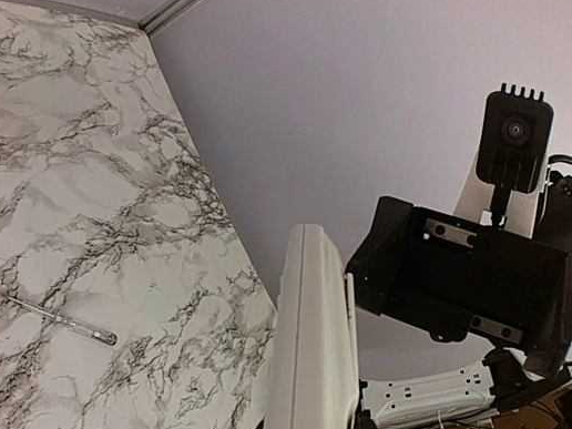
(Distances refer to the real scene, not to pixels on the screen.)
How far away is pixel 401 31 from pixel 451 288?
52.1 cm

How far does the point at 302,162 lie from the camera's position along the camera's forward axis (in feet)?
2.191

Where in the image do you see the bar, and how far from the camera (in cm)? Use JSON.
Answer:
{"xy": [308, 377], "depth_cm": 7.6}

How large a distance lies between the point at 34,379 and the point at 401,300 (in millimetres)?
315

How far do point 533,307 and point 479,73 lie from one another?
50.3 centimetres

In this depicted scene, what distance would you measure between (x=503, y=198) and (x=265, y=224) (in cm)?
55.6

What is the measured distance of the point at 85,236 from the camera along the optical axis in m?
0.385

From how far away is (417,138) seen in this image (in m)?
0.598

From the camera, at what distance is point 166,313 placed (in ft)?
1.477

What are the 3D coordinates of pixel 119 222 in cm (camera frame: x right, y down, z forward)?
(-21.0, 0.7, 44.0)

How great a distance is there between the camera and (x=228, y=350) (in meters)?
0.522

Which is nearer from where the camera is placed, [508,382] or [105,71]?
[508,382]

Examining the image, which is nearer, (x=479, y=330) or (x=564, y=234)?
(x=479, y=330)

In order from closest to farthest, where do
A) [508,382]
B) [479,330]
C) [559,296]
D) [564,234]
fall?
[559,296] → [479,330] → [564,234] → [508,382]

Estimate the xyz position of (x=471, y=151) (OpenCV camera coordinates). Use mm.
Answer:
(310, -111, 572)

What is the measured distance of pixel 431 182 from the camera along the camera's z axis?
60.6cm

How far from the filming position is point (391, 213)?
18.6cm

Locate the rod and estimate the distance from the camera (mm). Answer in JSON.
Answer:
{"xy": [62, 322], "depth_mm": 313}

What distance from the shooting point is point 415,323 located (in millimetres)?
199
